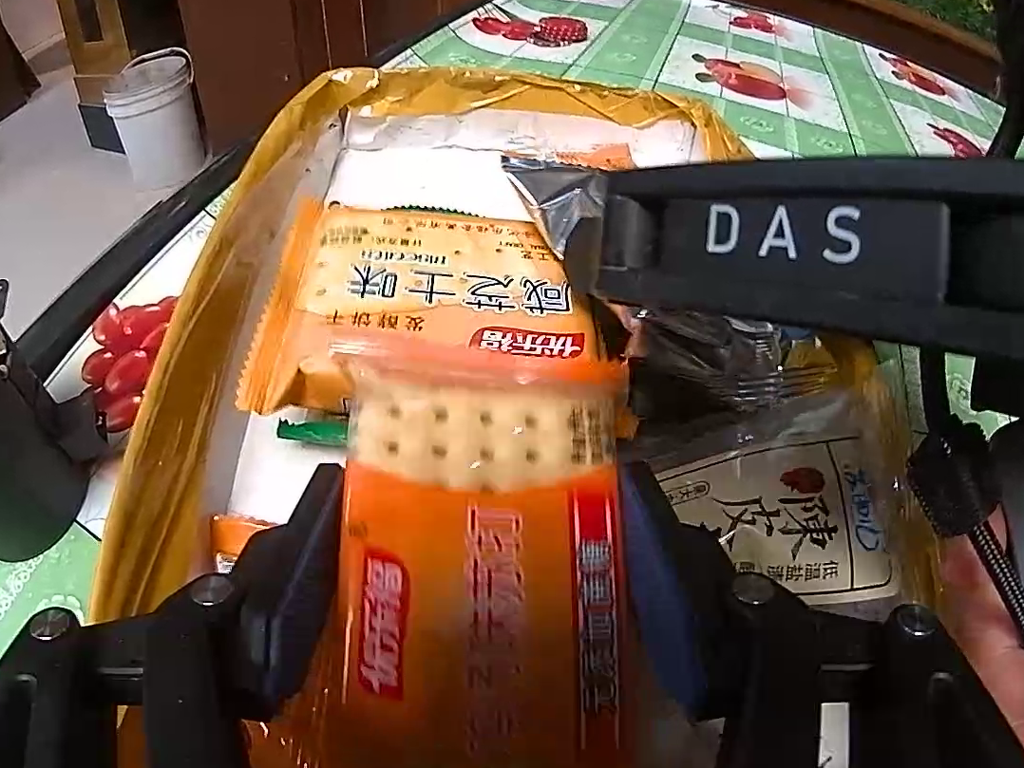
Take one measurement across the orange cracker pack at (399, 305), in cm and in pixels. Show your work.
Real size ~ 8.5 cm
Edges: (266, 307), (579, 303)
Size in the image = sqrt((579 - 266)**2 + (307 - 303)**2) = 313 px
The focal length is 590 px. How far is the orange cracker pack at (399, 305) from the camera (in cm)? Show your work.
Distance = focal length * real size / size in the image = 590 * 8.5 / 313 = 16.0 cm
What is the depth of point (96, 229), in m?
1.524
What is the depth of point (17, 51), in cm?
236.1
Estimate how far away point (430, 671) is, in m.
0.086
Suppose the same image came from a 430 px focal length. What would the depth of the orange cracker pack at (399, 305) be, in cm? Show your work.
Distance = focal length * real size / size in the image = 430 * 8.5 / 313 = 11.7 cm
